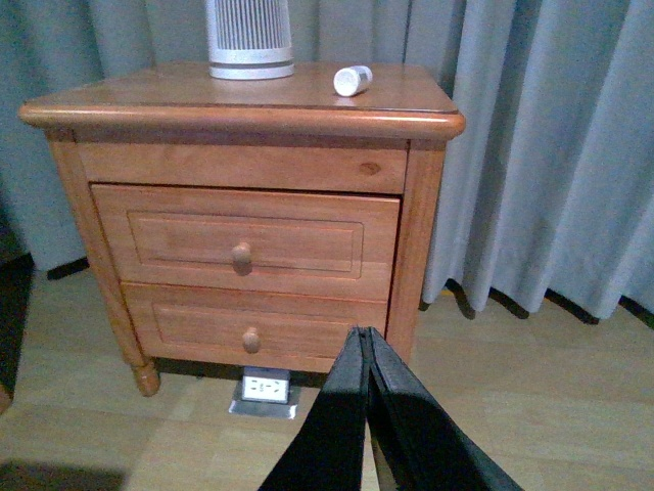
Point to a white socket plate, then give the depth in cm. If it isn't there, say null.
<265, 392>, 70.5 cm
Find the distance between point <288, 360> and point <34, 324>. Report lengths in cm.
64.7
